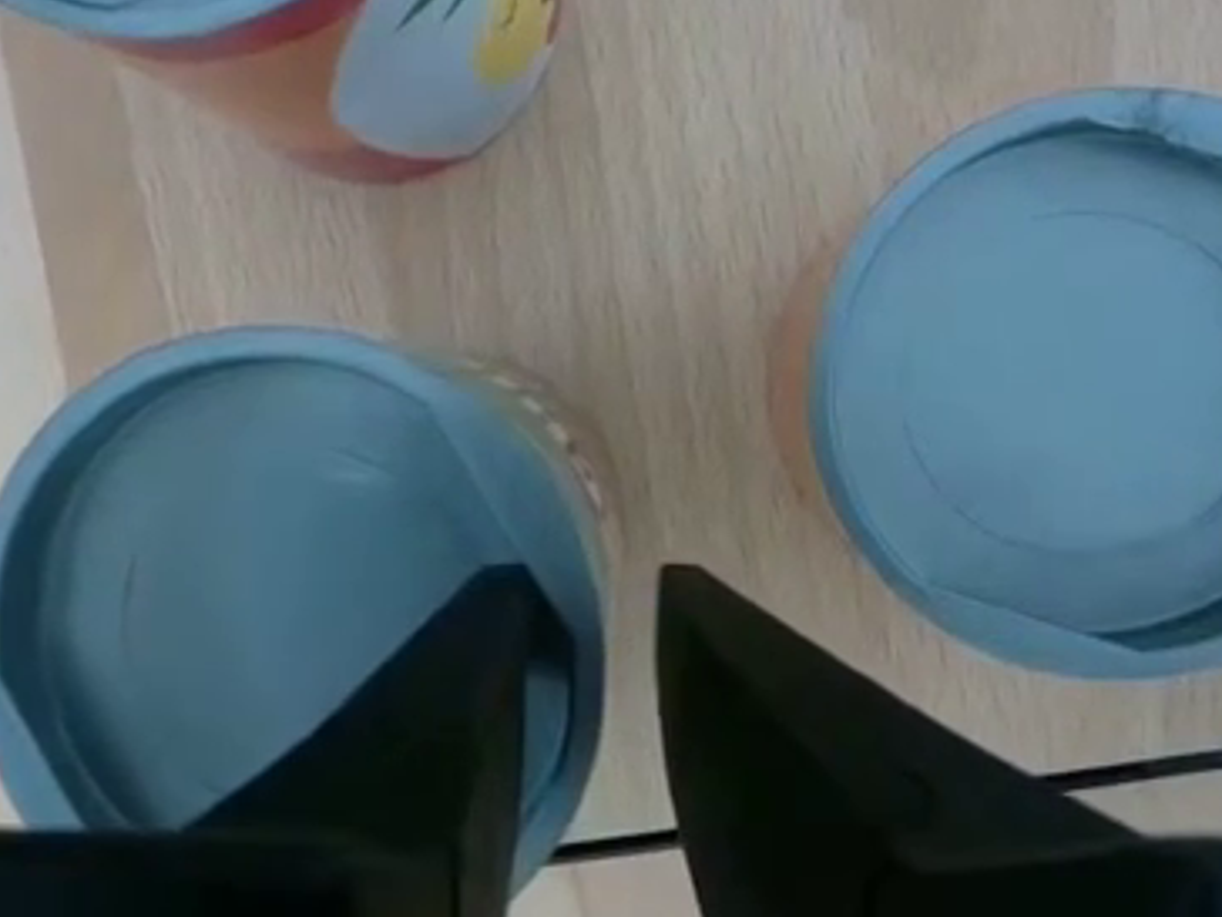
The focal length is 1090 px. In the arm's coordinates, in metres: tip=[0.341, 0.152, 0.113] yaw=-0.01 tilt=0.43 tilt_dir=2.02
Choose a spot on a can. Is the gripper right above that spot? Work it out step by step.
Can: at (266, 492)
Where the gripper would land: (584, 608)
Gap right in the image ≈ -0.033 m
Gap up in the image ≈ 0.012 m
Image right, in the arm's axes = (cos(yaw), sin(yaw)) = (cos(-0.01), sin(-0.01)) = (1.000, -0.010)
Image up, in the arm's axes = (-sin(yaw), cos(yaw)) = (0.010, 1.000)
Move = gap right * image right + gap up * image up = -0.033 * (1.000, -0.010) + 0.012 * (0.010, 1.000) = (-0.033, 0.012) m
Target = tip + move = (0.341, 0.152) + (-0.033, 0.012) = (0.308, 0.164) m
Length of the move = sqrt((-0.033)^2 + 0.012^2) = 0.035 m
Lined up (within 0.02 m)? 0.035 >= 0.02, so no
